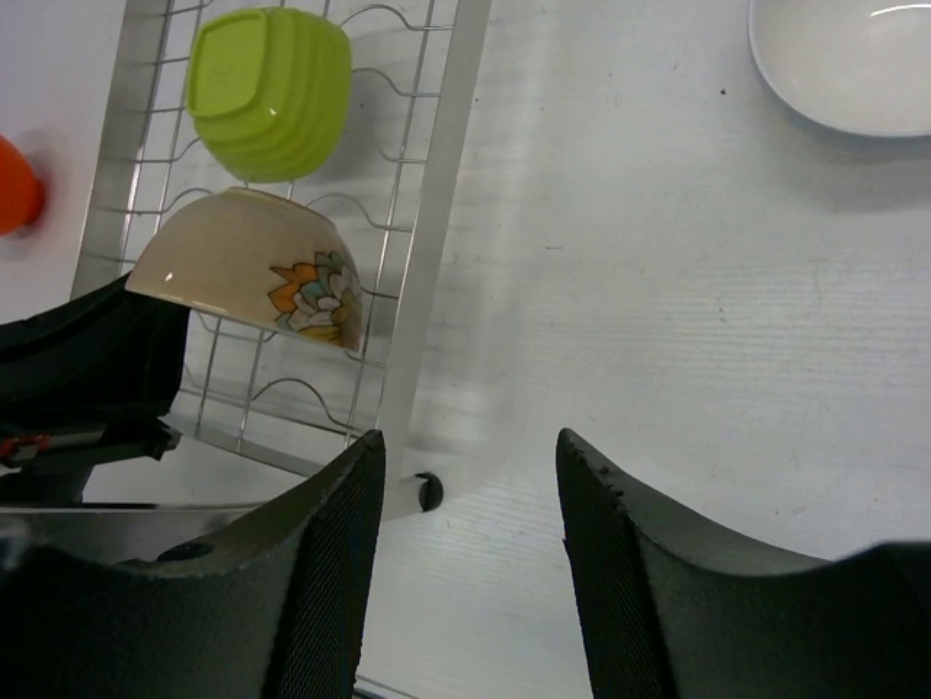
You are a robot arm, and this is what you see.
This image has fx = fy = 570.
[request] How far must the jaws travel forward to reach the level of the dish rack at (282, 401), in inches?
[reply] ~6.0in
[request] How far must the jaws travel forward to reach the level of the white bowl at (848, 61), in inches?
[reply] ~7.7in
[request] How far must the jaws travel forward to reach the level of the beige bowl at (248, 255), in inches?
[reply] ~3.6in
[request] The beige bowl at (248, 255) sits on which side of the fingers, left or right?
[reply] left
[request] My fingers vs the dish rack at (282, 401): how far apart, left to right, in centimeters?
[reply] 13.6cm to the left
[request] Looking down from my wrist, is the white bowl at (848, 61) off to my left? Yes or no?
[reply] no
